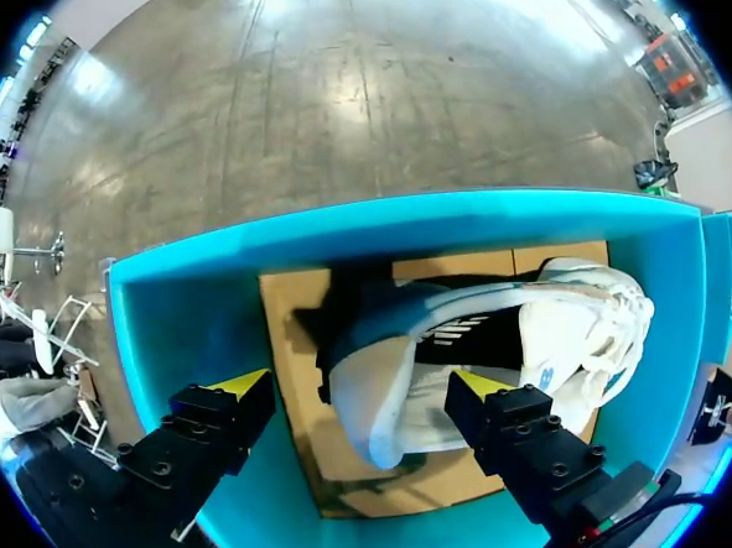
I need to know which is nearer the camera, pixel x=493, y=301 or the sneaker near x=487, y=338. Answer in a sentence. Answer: Weighing pixel x=493, y=301 against the sneaker near x=487, y=338 for camera distance, the nearer is pixel x=493, y=301.
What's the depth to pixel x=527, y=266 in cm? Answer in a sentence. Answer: Judging by eye, pixel x=527, y=266 is 19.7 centimeters from the camera.
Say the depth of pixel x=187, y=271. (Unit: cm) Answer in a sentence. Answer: The depth of pixel x=187, y=271 is 7.7 centimeters.
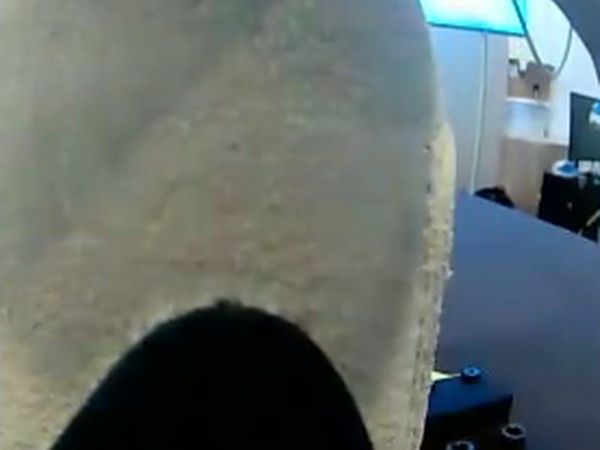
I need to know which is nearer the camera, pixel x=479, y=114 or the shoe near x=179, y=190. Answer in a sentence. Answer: Weighing pixel x=479, y=114 against the shoe near x=179, y=190 for camera distance, the nearer is the shoe near x=179, y=190.
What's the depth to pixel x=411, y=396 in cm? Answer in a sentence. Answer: Judging by eye, pixel x=411, y=396 is 7.3 centimeters from the camera.
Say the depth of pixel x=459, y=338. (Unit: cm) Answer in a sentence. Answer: The depth of pixel x=459, y=338 is 19.8 centimeters.
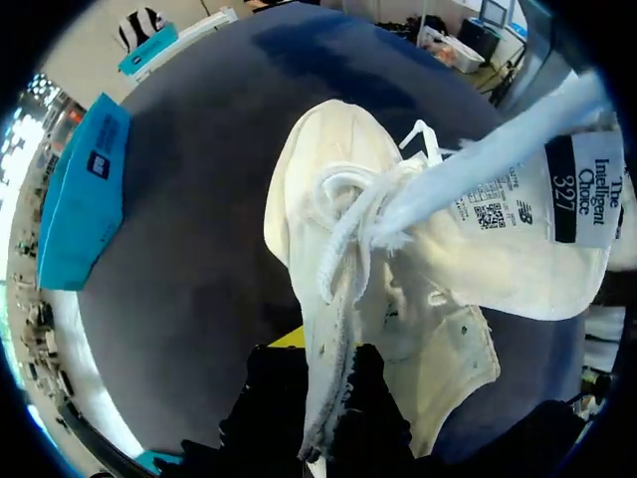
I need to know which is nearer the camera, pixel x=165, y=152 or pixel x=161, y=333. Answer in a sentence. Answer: Weighing pixel x=165, y=152 against pixel x=161, y=333 for camera distance, the nearer is pixel x=161, y=333.
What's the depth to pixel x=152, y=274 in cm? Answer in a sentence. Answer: Judging by eye, pixel x=152, y=274 is 21.5 centimeters from the camera.
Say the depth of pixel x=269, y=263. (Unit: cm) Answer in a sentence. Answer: The depth of pixel x=269, y=263 is 19.8 centimeters.
